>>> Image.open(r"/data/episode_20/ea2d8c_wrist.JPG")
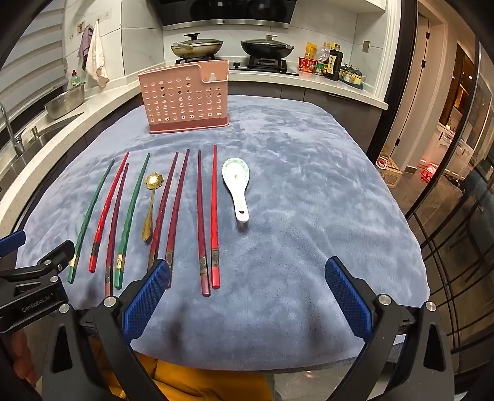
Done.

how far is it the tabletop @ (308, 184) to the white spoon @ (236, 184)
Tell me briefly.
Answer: About 102 millimetres.
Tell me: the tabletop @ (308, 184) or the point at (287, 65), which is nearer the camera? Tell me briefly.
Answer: That's the tabletop @ (308, 184).
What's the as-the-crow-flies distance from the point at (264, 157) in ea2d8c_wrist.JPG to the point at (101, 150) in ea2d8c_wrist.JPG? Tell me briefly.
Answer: Around 365 millimetres.
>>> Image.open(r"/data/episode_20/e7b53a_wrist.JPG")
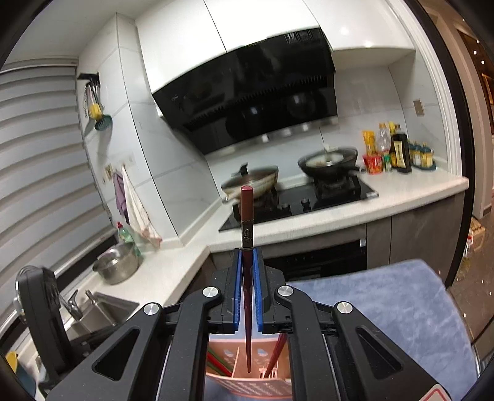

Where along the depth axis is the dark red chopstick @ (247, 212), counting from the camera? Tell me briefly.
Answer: About 102 millimetres.
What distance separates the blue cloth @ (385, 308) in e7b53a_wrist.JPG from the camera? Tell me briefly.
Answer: Estimated at 289 millimetres.
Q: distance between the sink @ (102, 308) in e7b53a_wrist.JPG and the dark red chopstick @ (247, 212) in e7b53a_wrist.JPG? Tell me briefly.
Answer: Somewhere around 930 millimetres.
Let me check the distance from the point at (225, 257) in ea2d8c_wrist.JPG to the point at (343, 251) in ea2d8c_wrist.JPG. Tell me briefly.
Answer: About 129 millimetres, straight-line.
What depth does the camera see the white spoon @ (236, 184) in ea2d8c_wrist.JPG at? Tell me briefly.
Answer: Estimated at 246 millimetres.
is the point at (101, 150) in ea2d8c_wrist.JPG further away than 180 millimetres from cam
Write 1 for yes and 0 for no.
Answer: 1
